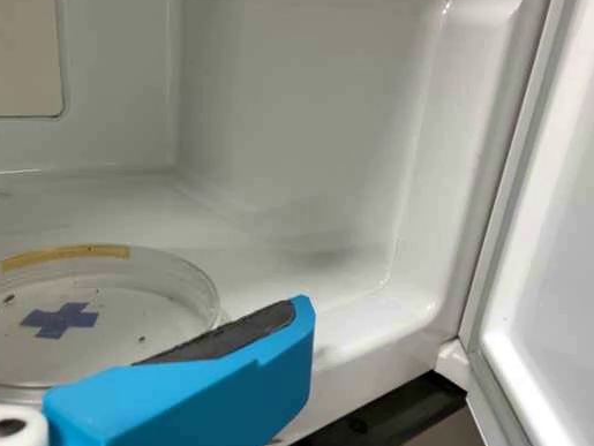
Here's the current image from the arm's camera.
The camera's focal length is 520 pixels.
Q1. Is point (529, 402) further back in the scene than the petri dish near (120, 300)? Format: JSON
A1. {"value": false}

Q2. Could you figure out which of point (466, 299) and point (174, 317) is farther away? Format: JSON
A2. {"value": "point (466, 299)"}

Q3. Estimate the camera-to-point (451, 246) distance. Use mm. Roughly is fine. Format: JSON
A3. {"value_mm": 225}

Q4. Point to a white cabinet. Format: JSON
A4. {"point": [300, 115]}

